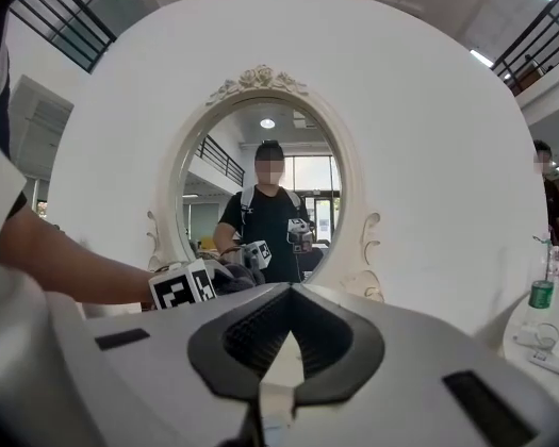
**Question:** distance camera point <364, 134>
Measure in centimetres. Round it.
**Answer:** 32

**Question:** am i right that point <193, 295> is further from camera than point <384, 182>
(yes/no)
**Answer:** No

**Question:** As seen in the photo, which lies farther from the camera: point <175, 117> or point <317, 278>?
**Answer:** point <175, 117>

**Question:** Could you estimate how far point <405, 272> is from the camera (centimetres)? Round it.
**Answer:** 31

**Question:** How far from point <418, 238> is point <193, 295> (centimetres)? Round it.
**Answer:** 45

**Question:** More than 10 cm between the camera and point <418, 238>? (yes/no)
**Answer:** Yes

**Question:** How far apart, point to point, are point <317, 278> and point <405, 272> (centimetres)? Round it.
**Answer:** 21

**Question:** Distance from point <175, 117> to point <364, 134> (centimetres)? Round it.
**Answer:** 55

